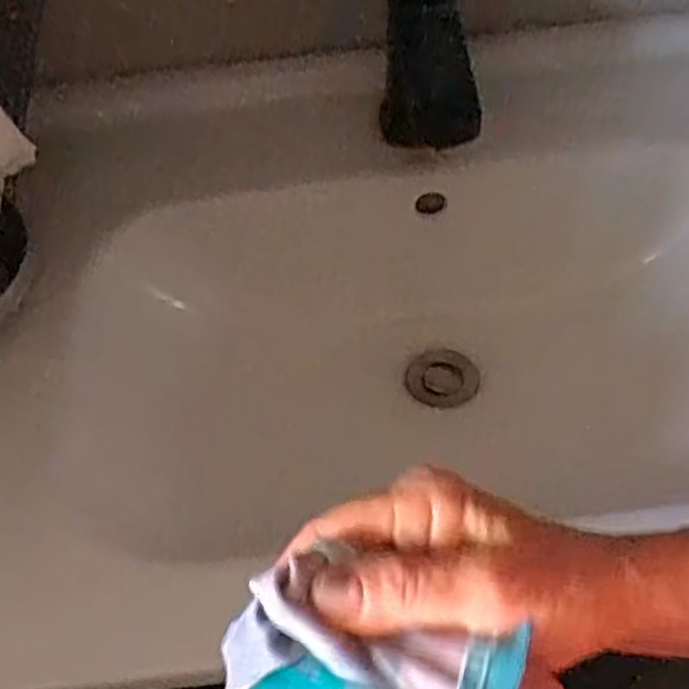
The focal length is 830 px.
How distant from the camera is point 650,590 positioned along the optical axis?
0.272 m

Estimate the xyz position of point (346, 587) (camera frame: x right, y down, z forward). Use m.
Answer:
(0.001, 0.073, 0.239)

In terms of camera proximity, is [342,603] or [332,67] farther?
[332,67]

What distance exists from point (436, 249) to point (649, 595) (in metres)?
0.446

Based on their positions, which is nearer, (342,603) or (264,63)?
(342,603)

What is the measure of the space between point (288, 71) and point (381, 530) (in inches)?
19.48

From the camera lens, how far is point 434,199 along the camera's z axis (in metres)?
0.661

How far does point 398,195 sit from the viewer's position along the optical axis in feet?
2.167

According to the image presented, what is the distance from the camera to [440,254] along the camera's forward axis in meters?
0.691

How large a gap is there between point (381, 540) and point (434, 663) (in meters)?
0.042

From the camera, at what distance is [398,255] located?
69.4cm

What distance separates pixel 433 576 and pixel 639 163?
1.662 ft

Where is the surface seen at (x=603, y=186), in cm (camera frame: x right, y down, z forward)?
(20.1, -11.9, 65.7)

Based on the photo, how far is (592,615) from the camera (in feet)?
0.848

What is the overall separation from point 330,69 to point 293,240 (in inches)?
5.12

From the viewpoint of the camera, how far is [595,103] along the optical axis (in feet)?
2.222

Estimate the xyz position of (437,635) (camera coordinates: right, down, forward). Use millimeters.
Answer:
(29, 89, 243)

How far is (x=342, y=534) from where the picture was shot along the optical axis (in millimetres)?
259

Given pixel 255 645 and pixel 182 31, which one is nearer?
pixel 255 645

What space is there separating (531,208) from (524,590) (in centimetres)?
46.4

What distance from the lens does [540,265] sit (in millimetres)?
687
